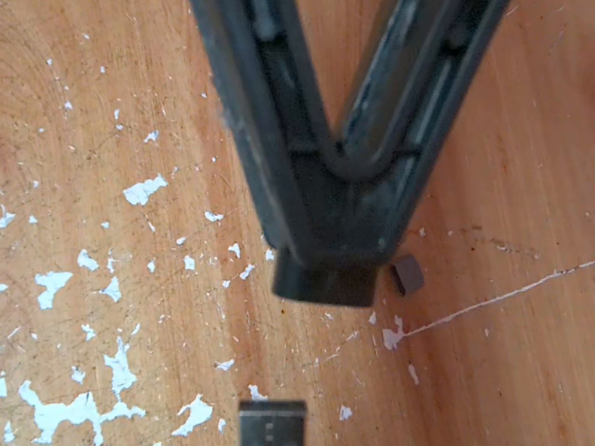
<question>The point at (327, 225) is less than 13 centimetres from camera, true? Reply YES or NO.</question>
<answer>YES</answer>
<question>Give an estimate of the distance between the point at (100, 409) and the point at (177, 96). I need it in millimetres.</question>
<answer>~140 millimetres</answer>
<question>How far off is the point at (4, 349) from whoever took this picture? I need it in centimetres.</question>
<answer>About 19.5 centimetres.</answer>
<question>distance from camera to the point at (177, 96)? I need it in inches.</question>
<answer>Looks like 9.8 inches.</answer>
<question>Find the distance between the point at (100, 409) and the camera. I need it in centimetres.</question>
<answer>Its depth is about 20.3 centimetres.</answer>
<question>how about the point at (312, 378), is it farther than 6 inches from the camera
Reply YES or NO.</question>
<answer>YES</answer>
